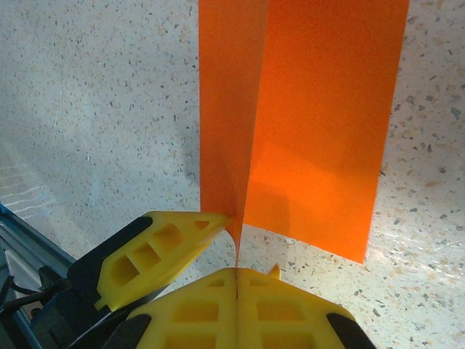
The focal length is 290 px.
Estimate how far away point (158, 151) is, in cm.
20.3
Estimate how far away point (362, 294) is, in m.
0.137
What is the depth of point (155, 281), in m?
0.113
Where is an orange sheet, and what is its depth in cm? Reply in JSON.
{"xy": [296, 177], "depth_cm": 13.9}
